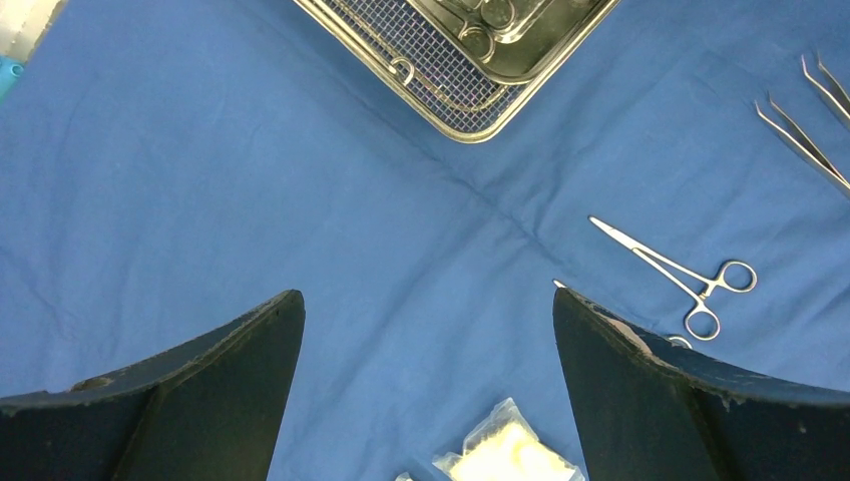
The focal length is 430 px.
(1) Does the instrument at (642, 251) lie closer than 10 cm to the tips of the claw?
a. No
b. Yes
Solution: a
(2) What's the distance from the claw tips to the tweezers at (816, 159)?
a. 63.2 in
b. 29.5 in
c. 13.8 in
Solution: c
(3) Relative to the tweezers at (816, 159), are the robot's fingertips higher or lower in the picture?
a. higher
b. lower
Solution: b
